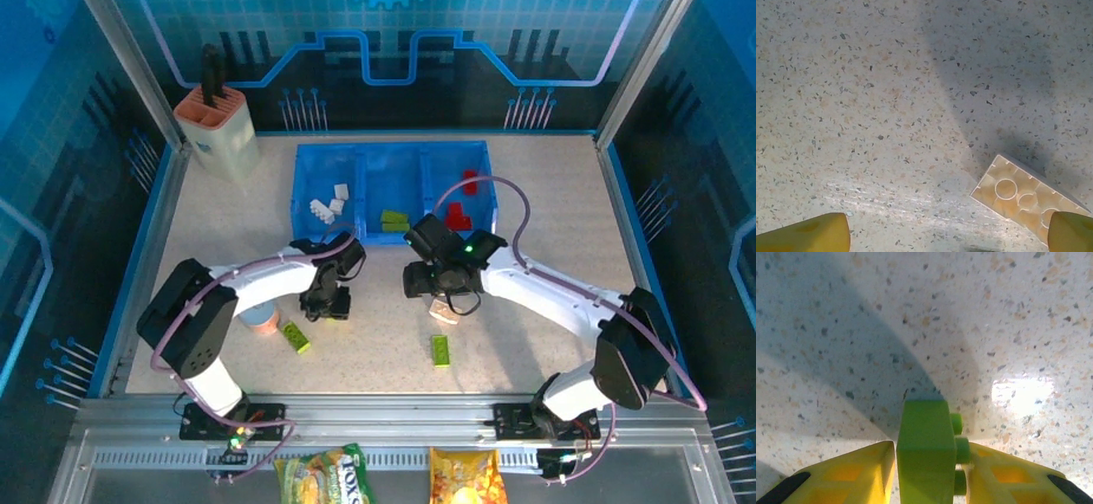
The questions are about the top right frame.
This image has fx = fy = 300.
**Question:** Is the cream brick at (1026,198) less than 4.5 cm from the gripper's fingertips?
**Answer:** no

